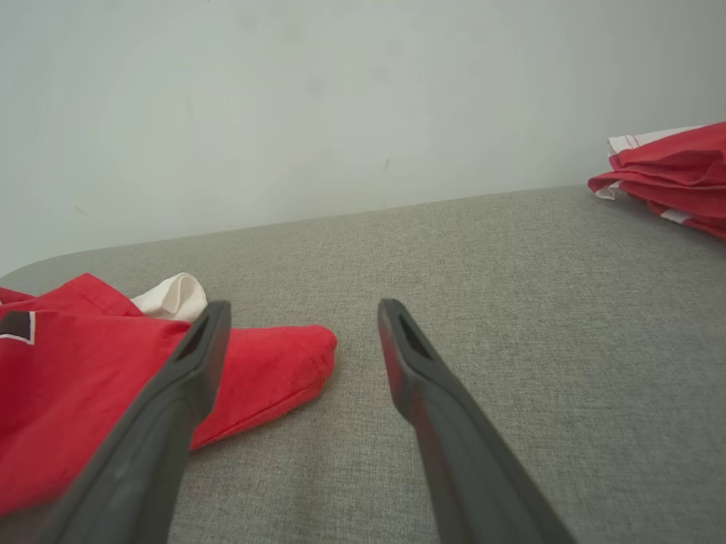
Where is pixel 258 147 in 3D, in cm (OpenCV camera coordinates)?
(-14.3, -17.1, 49.4)

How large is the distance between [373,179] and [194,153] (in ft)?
0.85

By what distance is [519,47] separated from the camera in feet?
1.34

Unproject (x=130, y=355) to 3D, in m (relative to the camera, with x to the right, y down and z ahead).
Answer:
(-0.115, 0.042, 0.171)

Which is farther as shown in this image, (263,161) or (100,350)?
(263,161)

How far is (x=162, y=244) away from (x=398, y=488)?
14.77 inches

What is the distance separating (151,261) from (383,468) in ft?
1.04

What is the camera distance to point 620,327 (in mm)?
189

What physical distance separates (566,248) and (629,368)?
0.325 feet

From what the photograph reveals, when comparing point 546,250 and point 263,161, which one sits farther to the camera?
point 263,161

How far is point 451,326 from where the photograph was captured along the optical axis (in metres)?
0.21

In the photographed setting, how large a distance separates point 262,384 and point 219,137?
430mm

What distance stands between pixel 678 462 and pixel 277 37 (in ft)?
1.61

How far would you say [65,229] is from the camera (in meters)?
0.61

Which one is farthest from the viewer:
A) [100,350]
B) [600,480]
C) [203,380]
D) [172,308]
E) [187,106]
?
[187,106]

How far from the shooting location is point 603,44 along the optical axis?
398 millimetres

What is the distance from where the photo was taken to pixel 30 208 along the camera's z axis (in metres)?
0.60

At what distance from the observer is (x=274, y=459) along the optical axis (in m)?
0.16

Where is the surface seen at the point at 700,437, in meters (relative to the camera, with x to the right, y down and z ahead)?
(0.121, 0.060, 0.143)

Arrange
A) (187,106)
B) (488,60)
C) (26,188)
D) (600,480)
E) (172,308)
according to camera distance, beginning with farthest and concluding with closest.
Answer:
(26,188)
(187,106)
(488,60)
(172,308)
(600,480)

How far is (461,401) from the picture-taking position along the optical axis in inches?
3.00

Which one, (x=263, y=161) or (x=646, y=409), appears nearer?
(x=646, y=409)

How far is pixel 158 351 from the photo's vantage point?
0.17 meters
